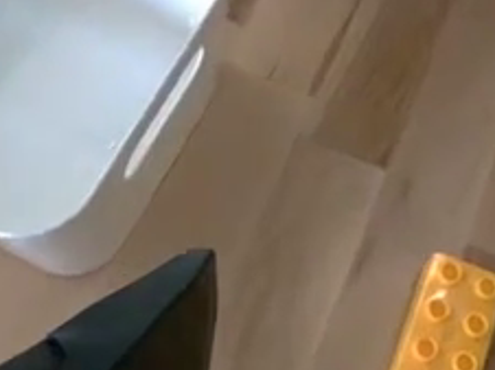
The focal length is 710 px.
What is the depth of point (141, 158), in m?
0.26
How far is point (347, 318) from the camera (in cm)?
29.1
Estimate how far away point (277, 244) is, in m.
0.30
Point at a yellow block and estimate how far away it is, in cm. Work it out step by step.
Position in the image: (447, 338)
Endpoints: (402, 330), (488, 358)
Size in the image = √((488 − 402)² + (358 − 330)²) = 90 px
Actual size ≈ 3.4 cm
Depth = focal length × actual size / size in the image = 710 × 3.4 / 90 = 26.8 cm
